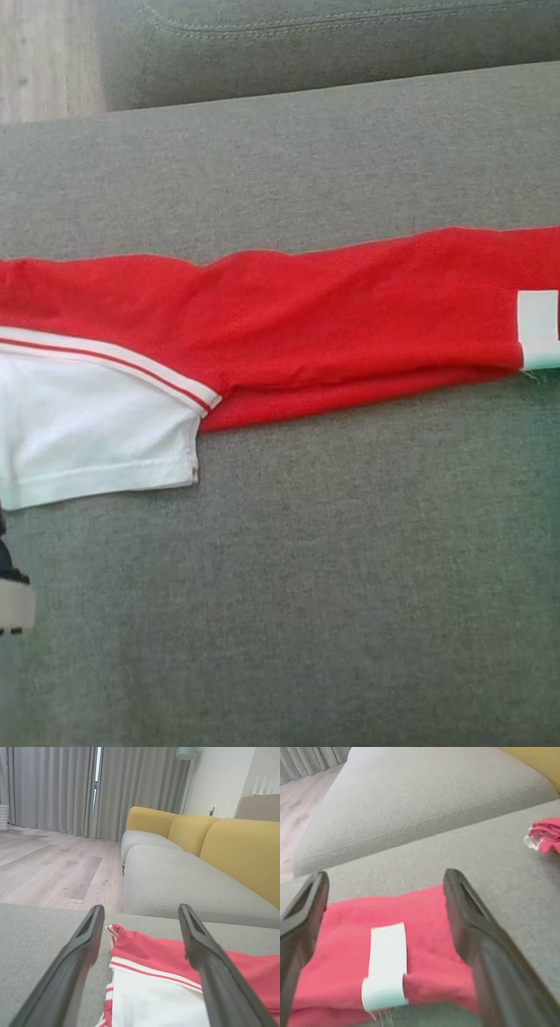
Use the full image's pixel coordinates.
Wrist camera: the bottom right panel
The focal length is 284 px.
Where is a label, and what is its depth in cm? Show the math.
Location: (385, 954)
Edges: (368, 967), (407, 967)
Size in the image = 407 - 368 = 39 px
Actual size ~ 2.5 cm
Depth = focal length * actual size / size in the image = 284 * 2.5 / 39 = 18.2 cm
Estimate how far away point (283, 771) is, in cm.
364.1
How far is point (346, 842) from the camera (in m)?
0.566
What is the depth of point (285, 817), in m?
2.239
